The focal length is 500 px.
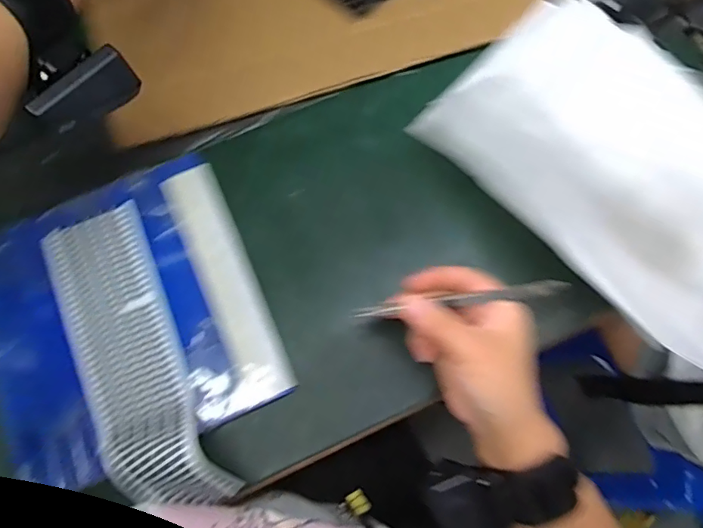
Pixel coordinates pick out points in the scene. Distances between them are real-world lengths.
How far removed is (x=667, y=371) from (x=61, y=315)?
625 mm

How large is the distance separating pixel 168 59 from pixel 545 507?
0.478 meters

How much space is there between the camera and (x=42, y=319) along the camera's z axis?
0.400m

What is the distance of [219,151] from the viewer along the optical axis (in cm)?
43.0

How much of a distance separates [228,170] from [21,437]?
25.9 centimetres

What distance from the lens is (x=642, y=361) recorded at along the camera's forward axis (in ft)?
2.003

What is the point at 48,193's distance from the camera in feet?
1.465

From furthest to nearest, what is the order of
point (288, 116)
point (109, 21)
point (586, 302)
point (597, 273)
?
1. point (109, 21)
2. point (288, 116)
3. point (586, 302)
4. point (597, 273)

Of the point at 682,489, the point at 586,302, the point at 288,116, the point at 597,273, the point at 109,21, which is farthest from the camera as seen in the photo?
the point at 682,489

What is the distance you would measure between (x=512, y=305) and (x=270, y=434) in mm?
195

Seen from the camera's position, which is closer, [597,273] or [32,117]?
[32,117]

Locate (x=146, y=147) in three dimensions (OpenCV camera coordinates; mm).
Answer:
(-177, -100, 432)

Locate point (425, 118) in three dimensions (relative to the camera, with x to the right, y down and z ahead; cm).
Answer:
(6.1, -12.0, 41.4)

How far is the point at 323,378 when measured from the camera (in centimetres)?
38.0

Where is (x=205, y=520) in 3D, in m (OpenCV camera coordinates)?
(-0.089, 0.155, 0.304)

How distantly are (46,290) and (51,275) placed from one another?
0.041 feet

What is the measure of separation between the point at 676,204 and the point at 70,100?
1.515ft

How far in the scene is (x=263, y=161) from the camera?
42.1 centimetres

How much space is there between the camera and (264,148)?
0.424 meters

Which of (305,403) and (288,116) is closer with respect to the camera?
(305,403)

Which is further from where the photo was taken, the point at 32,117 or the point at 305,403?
the point at 305,403

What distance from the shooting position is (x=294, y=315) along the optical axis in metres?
0.389

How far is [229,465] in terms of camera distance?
1.170 ft
